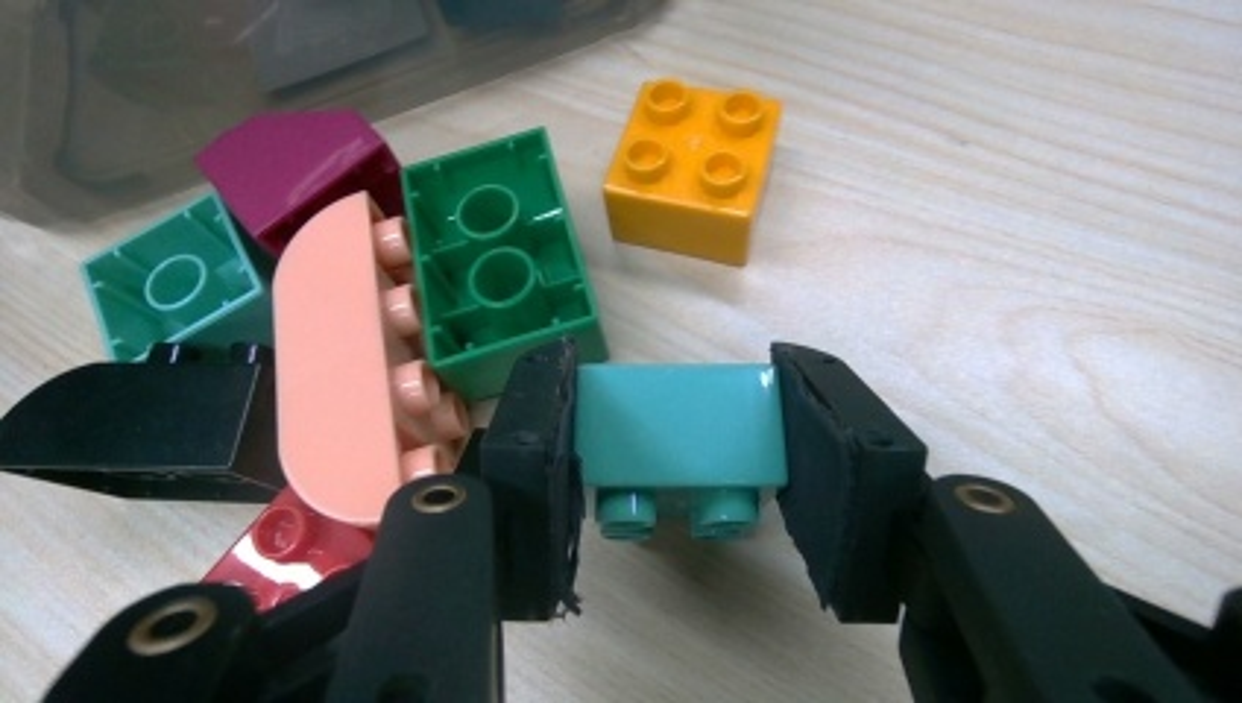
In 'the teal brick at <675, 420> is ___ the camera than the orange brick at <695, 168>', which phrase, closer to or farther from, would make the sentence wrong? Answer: farther from
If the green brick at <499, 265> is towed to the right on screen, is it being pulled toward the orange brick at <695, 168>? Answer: yes
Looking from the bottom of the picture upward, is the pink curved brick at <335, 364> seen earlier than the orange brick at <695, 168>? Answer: yes
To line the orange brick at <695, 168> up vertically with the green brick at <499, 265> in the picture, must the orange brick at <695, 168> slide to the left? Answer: yes
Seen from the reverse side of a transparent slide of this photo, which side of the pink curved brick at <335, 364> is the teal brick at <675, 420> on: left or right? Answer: left
